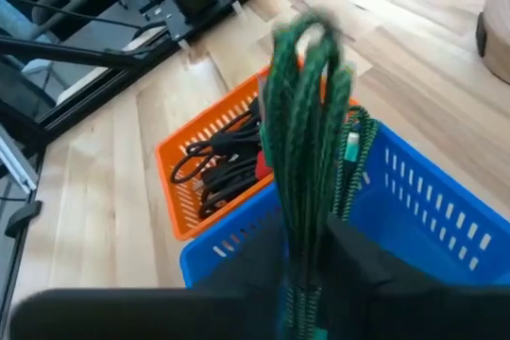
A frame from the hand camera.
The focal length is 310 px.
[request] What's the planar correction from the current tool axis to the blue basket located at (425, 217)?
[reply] 8.2 cm to the right / 3.4 cm down
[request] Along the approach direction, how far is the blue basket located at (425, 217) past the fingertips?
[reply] 6.6 cm
